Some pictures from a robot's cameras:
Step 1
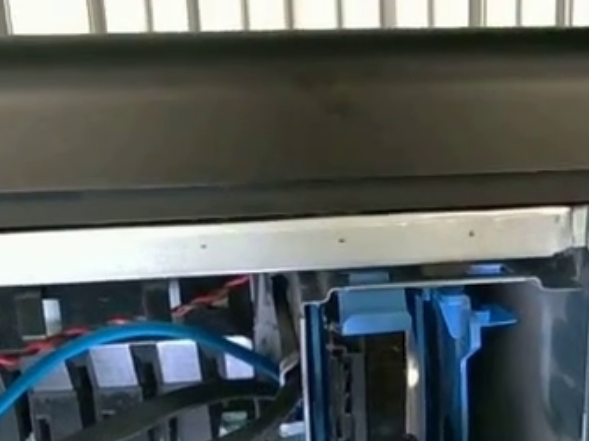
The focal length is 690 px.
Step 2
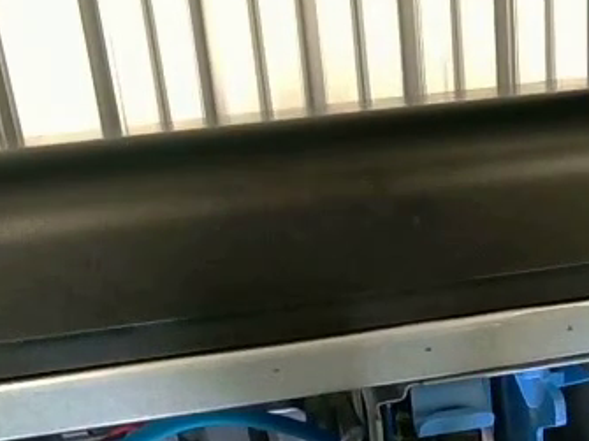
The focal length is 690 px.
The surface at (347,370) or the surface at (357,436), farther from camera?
The surface at (357,436)
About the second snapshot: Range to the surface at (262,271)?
Roughly 4.8 inches
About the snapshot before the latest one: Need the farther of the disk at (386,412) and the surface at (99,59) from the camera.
The disk at (386,412)
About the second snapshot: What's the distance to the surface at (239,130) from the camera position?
Roughly 5.0 inches
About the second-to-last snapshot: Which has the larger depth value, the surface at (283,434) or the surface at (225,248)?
The surface at (283,434)
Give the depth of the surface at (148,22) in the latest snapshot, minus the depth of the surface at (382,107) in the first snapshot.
5.4 inches
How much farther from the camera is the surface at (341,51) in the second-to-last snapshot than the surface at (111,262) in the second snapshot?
0.9 inches
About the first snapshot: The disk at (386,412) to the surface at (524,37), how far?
Roughly 3.7 inches
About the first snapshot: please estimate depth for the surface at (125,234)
Roughly 5.7 inches
